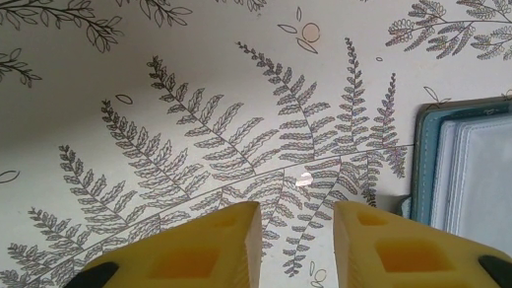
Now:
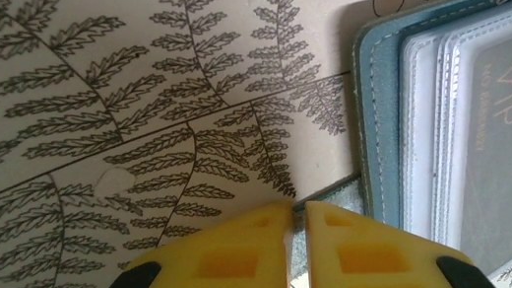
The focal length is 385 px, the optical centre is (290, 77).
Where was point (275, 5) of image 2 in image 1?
[385, 107]
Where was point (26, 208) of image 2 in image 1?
[270, 183]
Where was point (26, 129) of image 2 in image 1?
[284, 145]
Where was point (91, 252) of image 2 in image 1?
[284, 215]
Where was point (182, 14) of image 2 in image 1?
[350, 106]
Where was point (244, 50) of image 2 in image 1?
[369, 126]
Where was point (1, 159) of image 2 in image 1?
[271, 157]
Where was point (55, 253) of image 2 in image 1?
[272, 211]
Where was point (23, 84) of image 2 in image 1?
[290, 125]
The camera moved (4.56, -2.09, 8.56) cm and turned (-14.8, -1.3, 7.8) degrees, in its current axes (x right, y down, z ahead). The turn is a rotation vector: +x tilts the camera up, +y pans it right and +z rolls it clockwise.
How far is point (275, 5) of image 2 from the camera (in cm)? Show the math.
Same point in image 1: (385, 107)
Lens distortion: small
With the camera's turn undone = (385, 107) rotated by (14.8, 1.3, -7.8) degrees = (393, -7)
Shift in x = 393 − 275 = 118 px
Pixels from centre = 393 − 290 = 103 px
Depth = (focal length × move right − pixels from centre × move ahead) / shift = (385 × 4.56 − 103 × 8.56) / 118 = (1755.6 − 881.68) / 118 = 873.92 / 118 = 7.4 cm
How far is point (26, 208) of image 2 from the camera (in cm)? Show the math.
Same point in image 1: (270, 183)
Lens distortion: small
With the camera's turn undone = (270, 183) rotated by (14.8, 1.3, -7.8) degrees = (287, 82)
Shift in x = 287 − 26 = 261 px
Pixels from centre = 287 − 290 = -3 px
Depth = (focal length × move right − pixels from centre × move ahead) / shift = (385 × 4.56 − (-3) × 8.56) / 261 = (1755.6 − (-25.68)) / 261 = 1781.28 / 261 = 6.8 cm
